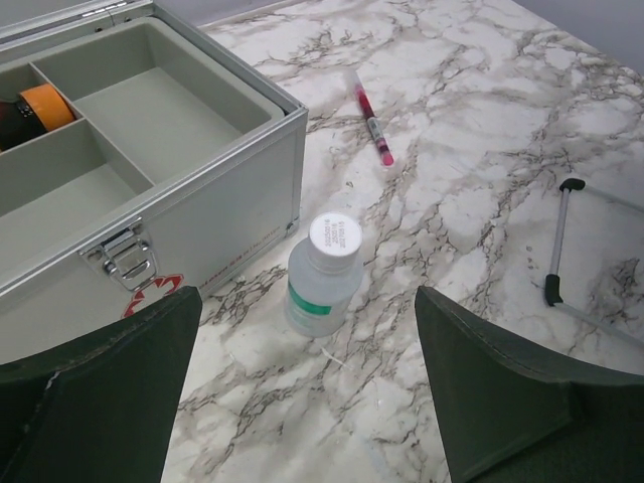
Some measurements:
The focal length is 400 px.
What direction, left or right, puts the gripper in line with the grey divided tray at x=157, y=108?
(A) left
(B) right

(A) left

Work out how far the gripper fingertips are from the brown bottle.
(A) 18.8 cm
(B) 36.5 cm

(A) 18.8 cm

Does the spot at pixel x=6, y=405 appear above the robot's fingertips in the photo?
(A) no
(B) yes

(A) no

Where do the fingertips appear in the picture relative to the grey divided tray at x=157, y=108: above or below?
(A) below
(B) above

(A) below

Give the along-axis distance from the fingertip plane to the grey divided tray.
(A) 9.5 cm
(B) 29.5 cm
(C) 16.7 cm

(C) 16.7 cm

